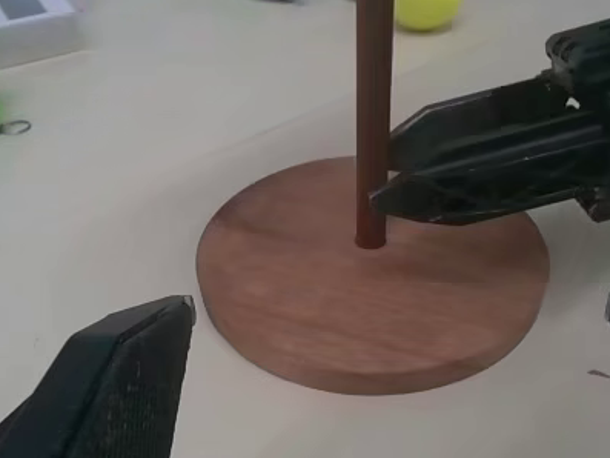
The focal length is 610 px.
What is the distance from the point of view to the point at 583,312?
0.220 m

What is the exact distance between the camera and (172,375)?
9.5 centimetres

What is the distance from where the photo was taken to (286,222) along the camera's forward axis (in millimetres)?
258

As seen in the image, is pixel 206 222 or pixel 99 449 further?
pixel 206 222

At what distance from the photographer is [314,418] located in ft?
0.624

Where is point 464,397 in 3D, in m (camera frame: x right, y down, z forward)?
(0.052, 0.055, 0.192)

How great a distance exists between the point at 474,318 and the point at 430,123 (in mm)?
75

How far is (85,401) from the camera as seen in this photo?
68mm

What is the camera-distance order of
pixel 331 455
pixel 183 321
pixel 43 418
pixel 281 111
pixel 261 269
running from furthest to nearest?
pixel 281 111
pixel 261 269
pixel 331 455
pixel 183 321
pixel 43 418

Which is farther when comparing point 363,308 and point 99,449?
point 363,308

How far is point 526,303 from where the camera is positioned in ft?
0.687

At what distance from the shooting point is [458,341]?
19.7 cm

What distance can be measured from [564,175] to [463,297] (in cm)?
5.6

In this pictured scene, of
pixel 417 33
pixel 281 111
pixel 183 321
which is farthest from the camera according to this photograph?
pixel 417 33

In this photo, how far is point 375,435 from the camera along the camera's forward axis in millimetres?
184

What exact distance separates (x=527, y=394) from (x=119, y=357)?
15.5cm

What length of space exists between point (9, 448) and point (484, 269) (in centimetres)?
19.0

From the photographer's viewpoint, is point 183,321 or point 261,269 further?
point 261,269

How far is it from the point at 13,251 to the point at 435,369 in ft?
0.636

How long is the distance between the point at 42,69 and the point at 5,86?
0.033m

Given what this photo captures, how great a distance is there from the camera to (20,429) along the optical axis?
0.215ft

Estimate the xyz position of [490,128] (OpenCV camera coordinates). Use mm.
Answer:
(70, -38, 228)

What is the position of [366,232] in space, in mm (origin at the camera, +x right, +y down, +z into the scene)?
(24, 2, 236)
